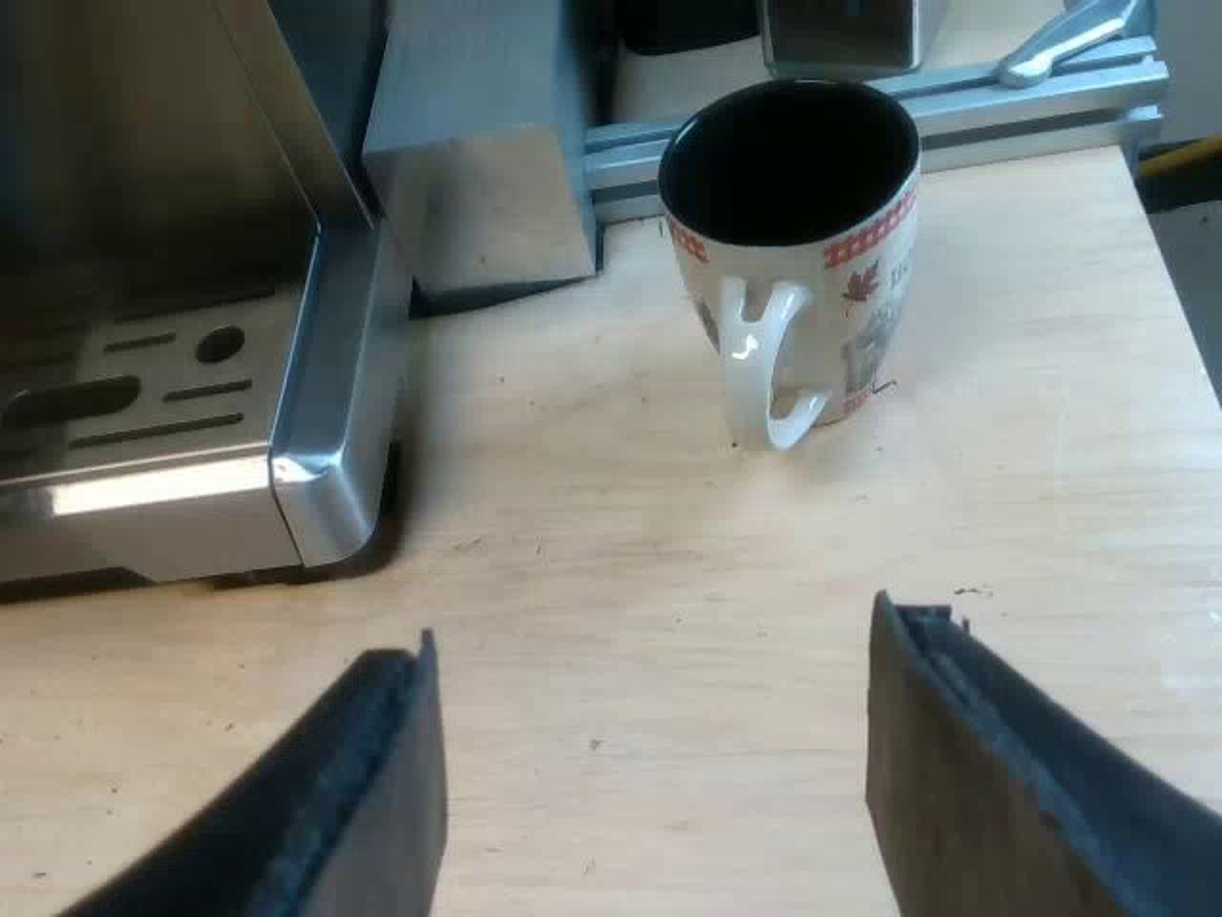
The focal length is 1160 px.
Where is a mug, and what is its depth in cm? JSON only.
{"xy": [793, 249], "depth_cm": 34.2}
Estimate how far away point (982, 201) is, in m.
0.49
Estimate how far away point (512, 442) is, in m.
0.46
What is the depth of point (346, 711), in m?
0.10
